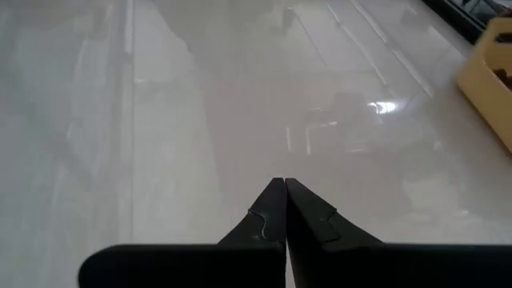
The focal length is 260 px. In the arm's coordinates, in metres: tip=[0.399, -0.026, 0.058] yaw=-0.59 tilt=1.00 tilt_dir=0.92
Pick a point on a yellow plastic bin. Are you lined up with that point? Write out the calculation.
Yellow plastic bin: pixel (488, 93)
Spot straight below the gripper: (265, 238)
Gap right in the picture ≈ 0.204 m
Gap up in the picture ≈ 0.130 m
Picture right, in the arm's axes = (cos(yaw), sin(yaw)) = (cos(-0.59), sin(-0.59)) = (0.831, -0.556)
Picture up, in the arm's axes = (-sin(yaw), cos(yaw)) = (0.556, 0.831)
Move = gap right · picture right + gap up · picture up = 0.204 · (0.831, -0.556) + 0.130 · (0.556, 0.831) = (0.242, -0.005) m
Goal = tip + move = (0.399, -0.026) + (0.242, -0.005) = (0.641, -0.031) m
Distance to move = √(0.242² + (-0.005)²) = 0.242 m
Lined up (within 0.02 m)? 0.242 ≥ 0.02, so no
